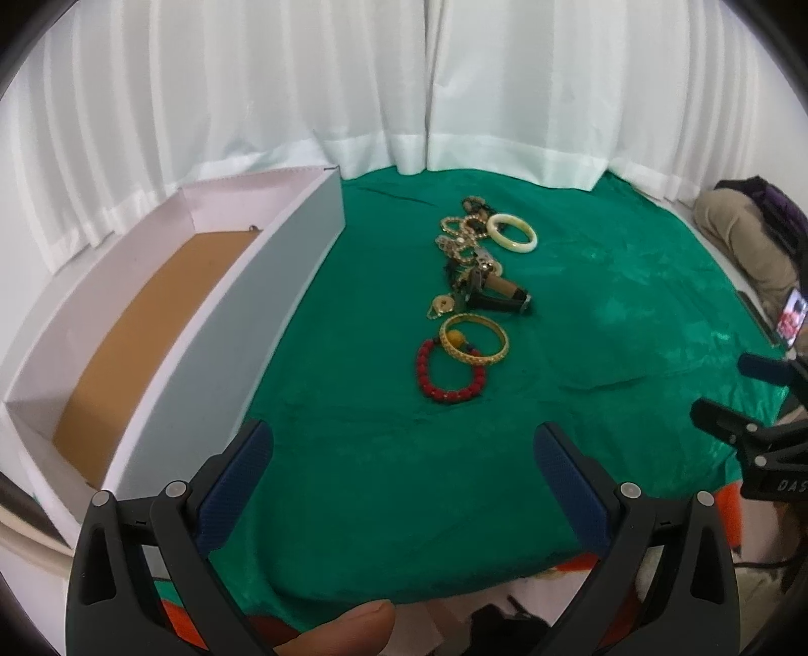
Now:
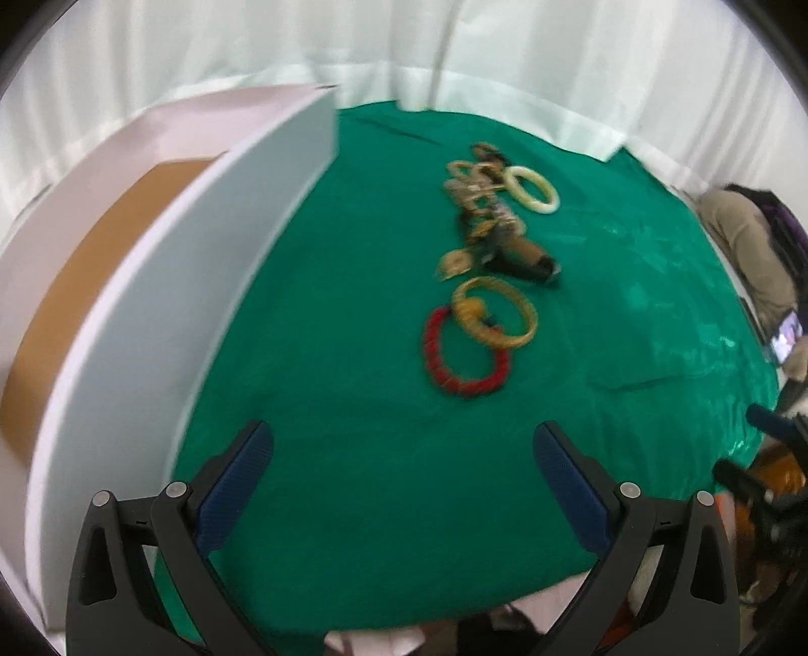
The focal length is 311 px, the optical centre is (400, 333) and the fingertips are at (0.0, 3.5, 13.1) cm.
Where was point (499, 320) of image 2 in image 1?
[475, 345]
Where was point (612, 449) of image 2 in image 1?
[587, 442]
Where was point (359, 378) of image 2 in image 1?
[367, 394]
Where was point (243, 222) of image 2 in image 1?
[276, 287]
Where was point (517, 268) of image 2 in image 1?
[495, 303]
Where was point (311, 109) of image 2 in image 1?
[322, 188]
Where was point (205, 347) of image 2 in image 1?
[251, 379]
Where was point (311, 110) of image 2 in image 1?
[322, 189]
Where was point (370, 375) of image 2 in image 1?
[376, 391]
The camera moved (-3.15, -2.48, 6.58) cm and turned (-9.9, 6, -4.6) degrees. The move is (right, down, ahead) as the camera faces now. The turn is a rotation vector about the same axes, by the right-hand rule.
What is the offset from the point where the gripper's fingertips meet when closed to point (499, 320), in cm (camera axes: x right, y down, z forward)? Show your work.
Same point in image 1: (475, 345)
Lens distortion: small
Corrected for the turn = (475, 345) rotated by (9.9, -6, 4.6) degrees = (443, 296)
Shift in x = 443 - 499 = -56 px
Pixels from centre = 443 - 400 = 43 px
Depth = (focal length * move right - pixels from centre * move ahead) / shift = (311 * (-3.15) - 43 * 6.58) / (-56) = (-979.65 - 282.94) / (-56) = -1262.59 / (-56) = 22.5 cm
Right of the camera ~ 7.4 cm
Down from the camera ~ -1.0 cm
From the fingertips = (right, down, depth) - fingertips = (7.4, -1.0, 22.5) - (0.0, 3.5, 13.1) = (7.4, -4.5, 9.4) cm
Between the fingers? no
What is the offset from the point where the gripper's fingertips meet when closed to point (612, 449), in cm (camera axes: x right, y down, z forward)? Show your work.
Same point in image 1: (587, 442)
Lens distortion: too large to triangulate
Depth ~ 17.9 cm
Right of the camera ~ 15.8 cm
Down from the camera ~ 8.6 cm
From the fingertips = (right, down, depth) - fingertips = (15.8, 8.6, 17.9) - (0.0, 3.5, 13.1) = (15.8, 5.1, 4.8) cm
Between the fingers? no
